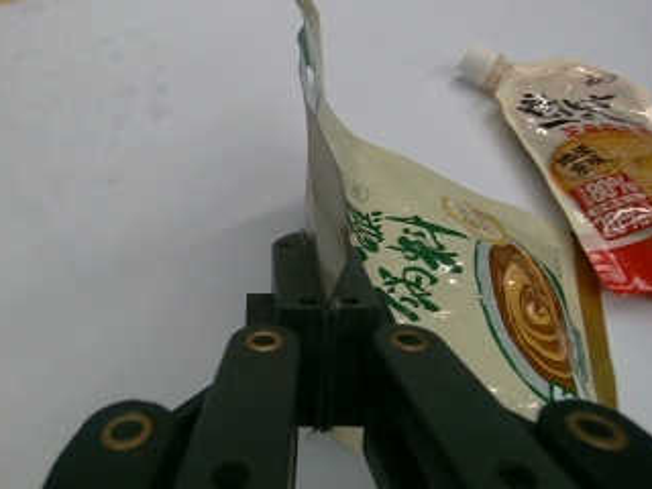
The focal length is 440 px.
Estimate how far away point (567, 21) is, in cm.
31.1
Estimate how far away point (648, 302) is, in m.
0.176
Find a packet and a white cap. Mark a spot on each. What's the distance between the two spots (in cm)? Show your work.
Packet: pixel (600, 139), depth ~ 21.1 cm
White cap: pixel (483, 62), depth ~ 24.9 cm
Gap in the image plane ~ 6.5 cm
Depth gap = 24.9 - 21.1 = 3.8 cm
Distance = sqrt(gap in the image plane**2 + depth gap**2) = sqrt(6.5**2 + 3.8**2) = 7.5 cm
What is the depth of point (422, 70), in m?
0.276
